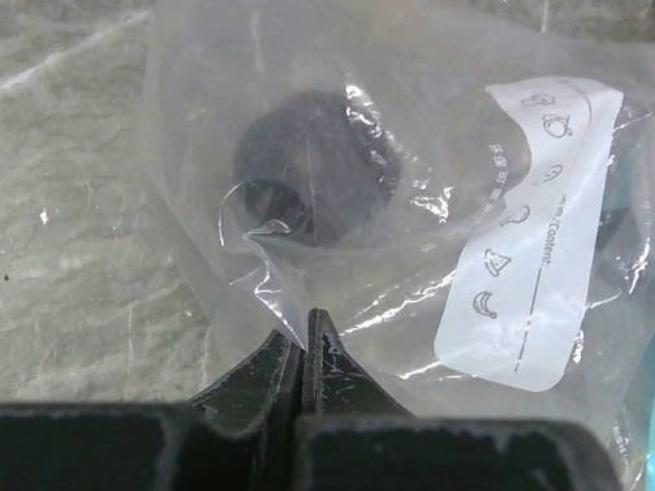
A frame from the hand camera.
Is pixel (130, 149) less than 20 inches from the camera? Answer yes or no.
Yes.
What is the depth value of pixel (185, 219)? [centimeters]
21 centimeters.
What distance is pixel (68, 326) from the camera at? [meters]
0.19 meters.
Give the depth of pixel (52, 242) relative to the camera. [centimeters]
19 centimeters.
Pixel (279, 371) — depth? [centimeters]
10 centimeters.
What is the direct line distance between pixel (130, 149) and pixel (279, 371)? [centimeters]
14 centimeters.
